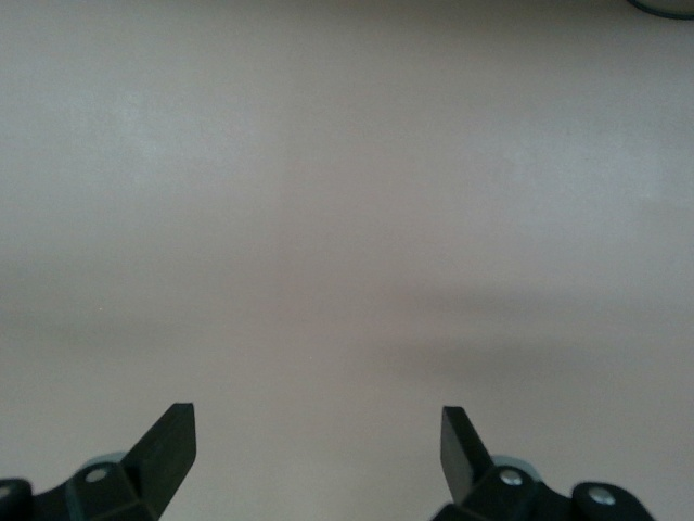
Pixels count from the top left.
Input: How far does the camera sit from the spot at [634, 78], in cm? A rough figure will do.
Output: Depth: 52 cm.
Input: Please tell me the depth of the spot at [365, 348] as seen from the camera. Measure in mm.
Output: I'd say 563 mm.
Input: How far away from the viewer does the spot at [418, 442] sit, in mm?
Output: I'd estimate 587 mm.
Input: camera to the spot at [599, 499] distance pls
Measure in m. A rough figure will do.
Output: That's 0.09 m.
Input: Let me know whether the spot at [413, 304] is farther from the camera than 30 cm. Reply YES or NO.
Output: YES
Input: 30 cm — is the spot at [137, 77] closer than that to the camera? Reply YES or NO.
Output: NO
